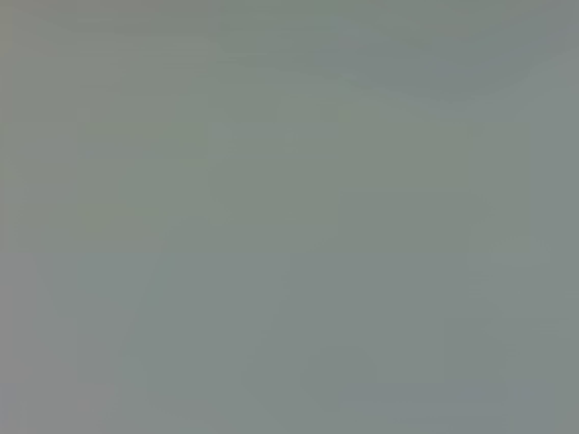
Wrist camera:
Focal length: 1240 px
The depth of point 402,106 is 21 in.
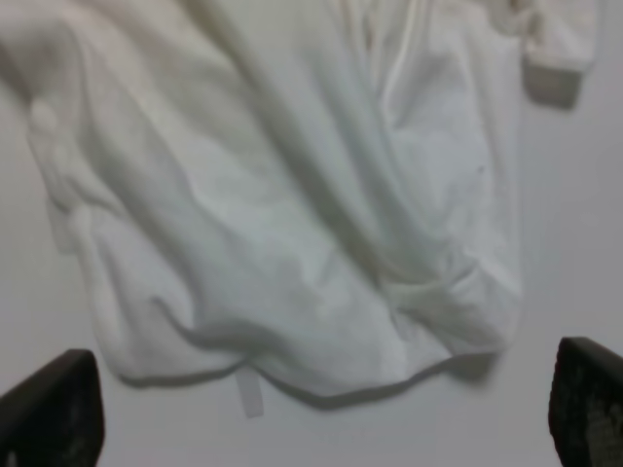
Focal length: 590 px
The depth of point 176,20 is 12 in.
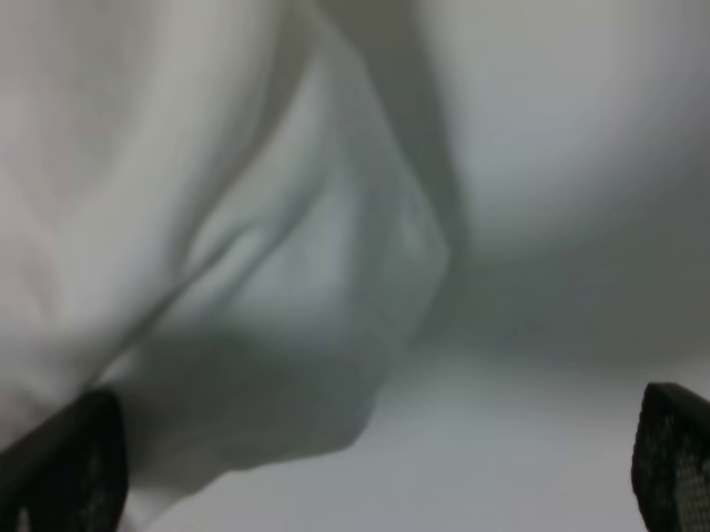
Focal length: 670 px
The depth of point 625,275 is 6 in.
